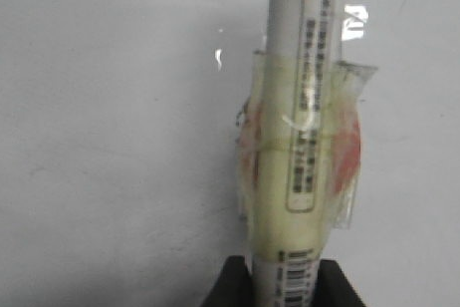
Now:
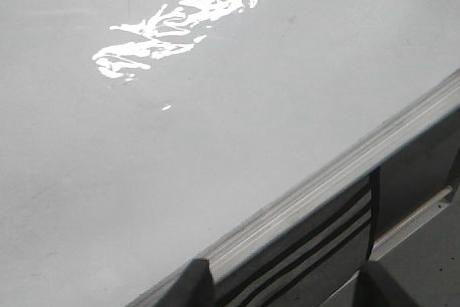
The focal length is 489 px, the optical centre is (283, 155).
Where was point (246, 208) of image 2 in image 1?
out of view
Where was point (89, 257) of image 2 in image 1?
out of view
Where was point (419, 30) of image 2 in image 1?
out of view
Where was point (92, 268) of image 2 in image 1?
out of view
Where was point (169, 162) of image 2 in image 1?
[384, 227]
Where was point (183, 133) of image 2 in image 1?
[415, 193]
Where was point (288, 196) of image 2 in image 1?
out of view
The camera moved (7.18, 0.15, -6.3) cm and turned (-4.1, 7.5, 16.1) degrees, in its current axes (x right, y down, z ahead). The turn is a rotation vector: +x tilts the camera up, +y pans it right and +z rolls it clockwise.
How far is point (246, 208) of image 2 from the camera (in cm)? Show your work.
Same point in image 1: out of view, so can't triangulate
Depth by eye: about 26.3 cm
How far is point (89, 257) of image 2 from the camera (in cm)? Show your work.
Same point in image 1: out of view, so can't triangulate
Depth by eye: about 23.4 cm
